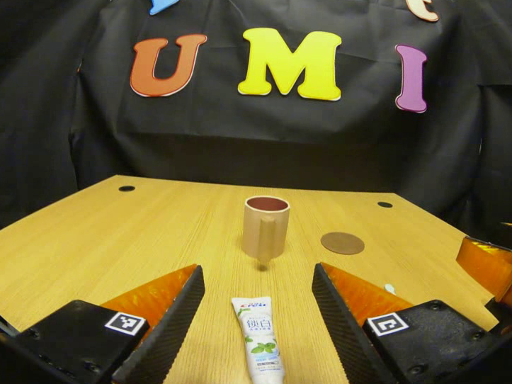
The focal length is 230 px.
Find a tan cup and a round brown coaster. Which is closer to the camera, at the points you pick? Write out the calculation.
Tan cup: at (260, 238), depth ~ 30.7 cm
Round brown coaster: at (339, 241), depth ~ 39.6 cm
Depths: 30.7 < 39.6
Answer: tan cup
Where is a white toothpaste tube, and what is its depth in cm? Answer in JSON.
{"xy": [251, 307], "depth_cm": 21.1}
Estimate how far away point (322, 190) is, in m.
0.756
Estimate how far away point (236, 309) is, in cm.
21.3
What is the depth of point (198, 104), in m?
0.689
